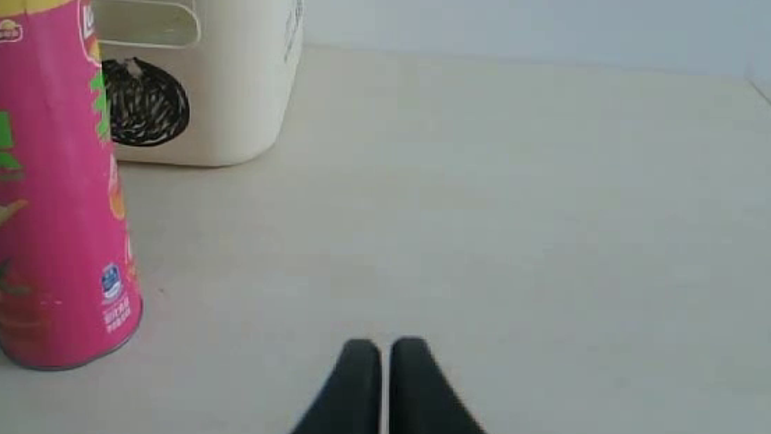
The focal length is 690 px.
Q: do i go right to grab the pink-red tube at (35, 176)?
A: No
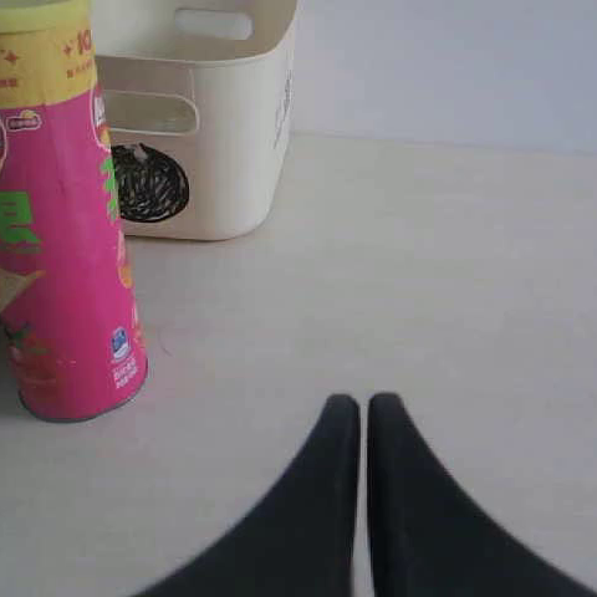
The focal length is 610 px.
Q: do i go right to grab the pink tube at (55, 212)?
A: No
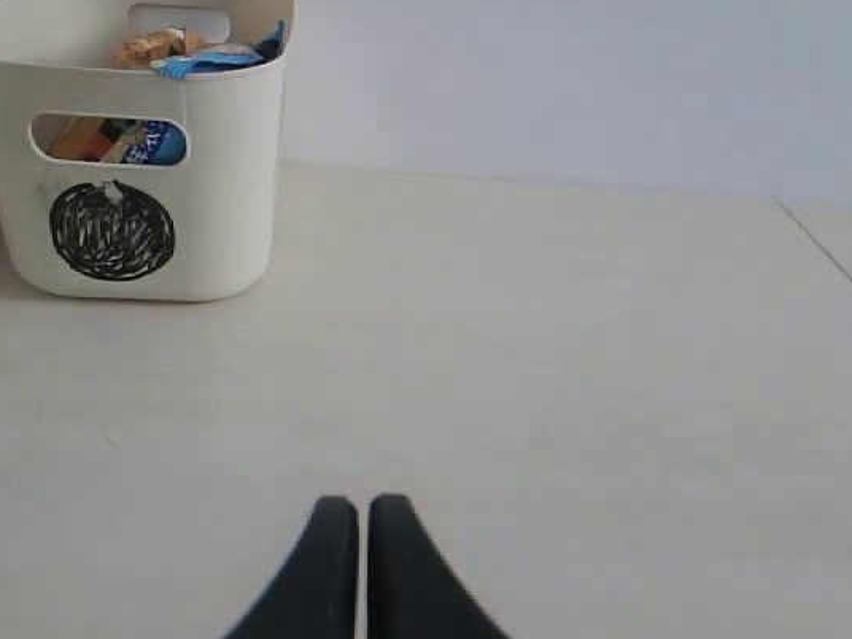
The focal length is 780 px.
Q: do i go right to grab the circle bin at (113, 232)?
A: No
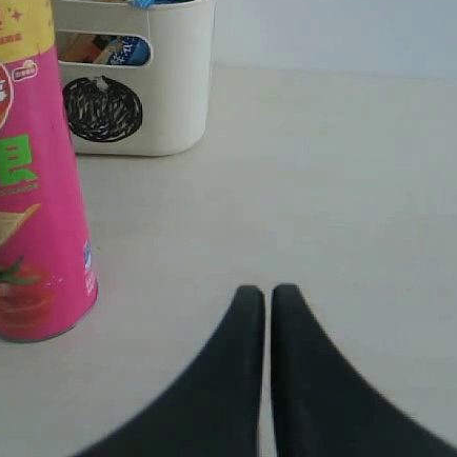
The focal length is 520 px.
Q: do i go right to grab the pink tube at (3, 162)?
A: No
